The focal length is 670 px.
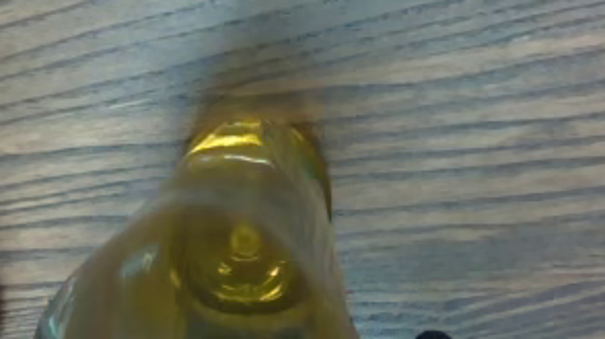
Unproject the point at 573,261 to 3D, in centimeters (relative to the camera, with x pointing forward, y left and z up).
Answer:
(20.5, -7.7, -2.6)

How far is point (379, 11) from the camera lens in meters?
0.19

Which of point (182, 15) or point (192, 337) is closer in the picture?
point (192, 337)

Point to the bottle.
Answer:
[204, 327]

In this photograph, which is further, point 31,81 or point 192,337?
point 31,81

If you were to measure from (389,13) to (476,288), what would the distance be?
0.09 m

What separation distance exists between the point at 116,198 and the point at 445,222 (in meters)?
0.10

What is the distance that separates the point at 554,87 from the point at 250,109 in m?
0.09

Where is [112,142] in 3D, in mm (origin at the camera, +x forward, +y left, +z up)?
(197, 58, 8)

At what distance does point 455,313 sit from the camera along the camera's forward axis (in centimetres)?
20.8

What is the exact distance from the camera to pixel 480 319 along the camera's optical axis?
20.8cm

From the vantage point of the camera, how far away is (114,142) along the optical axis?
19.7cm

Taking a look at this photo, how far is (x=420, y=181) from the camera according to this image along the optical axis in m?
0.20

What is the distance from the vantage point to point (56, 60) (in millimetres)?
192

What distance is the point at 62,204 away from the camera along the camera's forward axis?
0.20 m

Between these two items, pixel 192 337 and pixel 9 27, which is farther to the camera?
pixel 9 27

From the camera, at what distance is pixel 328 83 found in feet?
0.64
